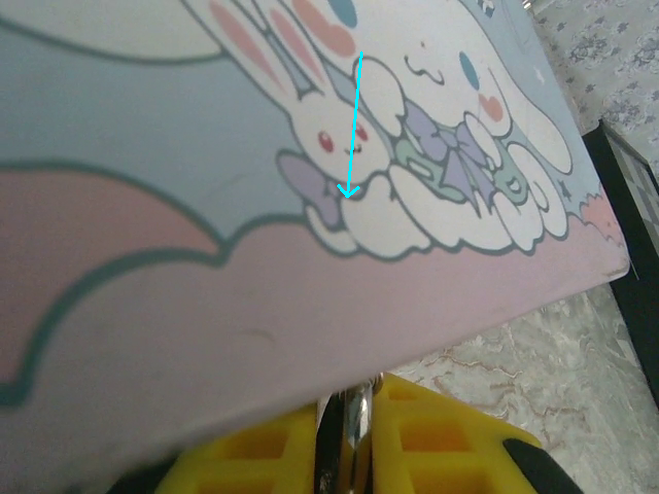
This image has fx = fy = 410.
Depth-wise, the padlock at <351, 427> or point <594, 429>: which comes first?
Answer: The padlock at <351, 427>.
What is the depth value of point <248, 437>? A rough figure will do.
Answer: 7 centimetres.
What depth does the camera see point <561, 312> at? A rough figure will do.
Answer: 26 centimetres.
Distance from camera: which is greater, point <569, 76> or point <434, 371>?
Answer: Point <569, 76>.
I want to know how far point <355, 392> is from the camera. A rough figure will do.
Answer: 7 centimetres.
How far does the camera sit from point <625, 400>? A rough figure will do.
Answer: 28 centimetres.
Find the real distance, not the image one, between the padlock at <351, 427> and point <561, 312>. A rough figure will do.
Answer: 24 centimetres.
